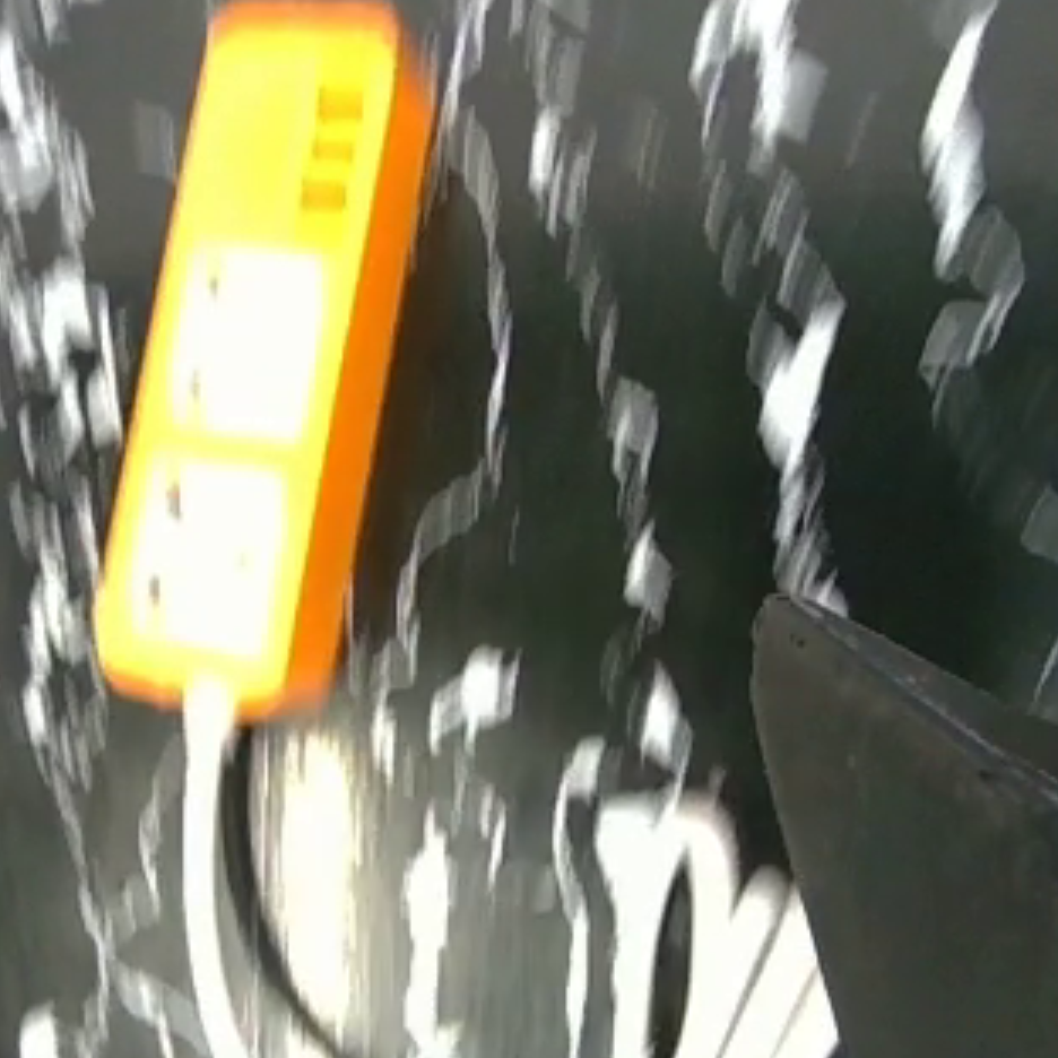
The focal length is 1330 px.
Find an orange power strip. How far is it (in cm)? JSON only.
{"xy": [296, 205], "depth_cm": 30.2}
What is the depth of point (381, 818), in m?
0.310
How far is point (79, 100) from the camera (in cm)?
36.1
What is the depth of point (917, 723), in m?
0.104
